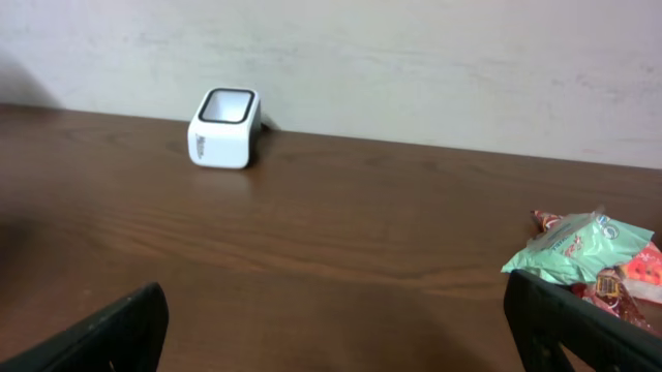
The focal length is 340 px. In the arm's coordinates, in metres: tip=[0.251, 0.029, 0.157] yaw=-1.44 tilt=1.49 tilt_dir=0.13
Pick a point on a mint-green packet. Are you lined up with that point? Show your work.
Mint-green packet: at (590, 243)
Spot straight below the gripper: below the picture
Offset right in the picture ≈ 0.255 m
Offset up in the picture ≈ 0.186 m
Picture right, in the arm's axes = (cos(yaw), sin(yaw)) = (cos(-1.44), sin(-1.44)) = (0.130, -0.991)
Picture up, in the arm's axes = (-sin(yaw), cos(yaw)) = (0.991, 0.130)
Move = offset right × picture right + offset up × picture up = 0.255 × (0.130, -0.991) + 0.186 × (0.991, 0.130) = (0.217, -0.229) m
Target = tip + move = (0.251, 0.029) + (0.217, -0.229) = (0.468, -0.200) m
Length of the move = √(0.217² + (-0.229)²) = 0.315 m
Lined up (within 0.02 m)? 0.315 ≥ 0.02, so no
